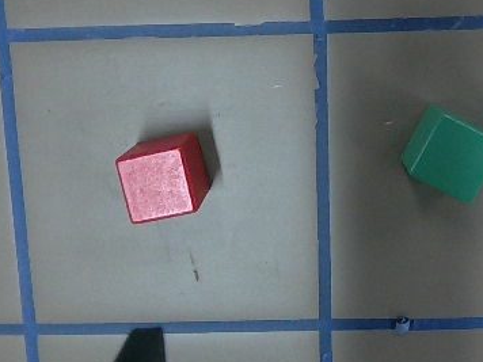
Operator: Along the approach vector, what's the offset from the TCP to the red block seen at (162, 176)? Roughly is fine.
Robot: ~11 inches
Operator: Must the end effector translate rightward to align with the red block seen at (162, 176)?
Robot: nope
